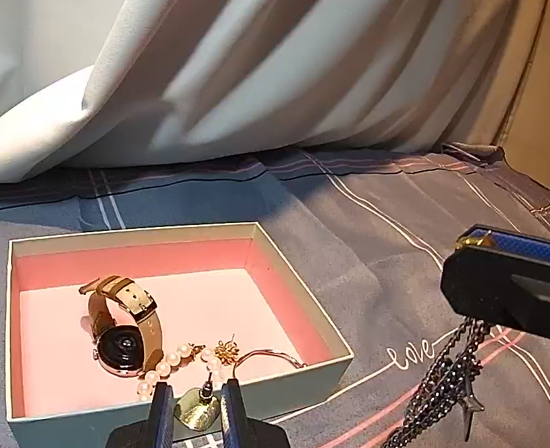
What is the distance between the camera and the white curtain at (2, 10)?
(a) 91 mm (b) 195 mm (c) 286 mm (d) 133 mm
c

What's the z-distance of the watch at (124, 336) from the camera?
(a) 243 mm (b) 58 mm (c) 28 mm (d) 119 mm
a

which one is more distant the open shallow box at (338, 366) or the small gold leaf-shaped earring at (197, 410)
(a) the small gold leaf-shaped earring (b) the open shallow box
b

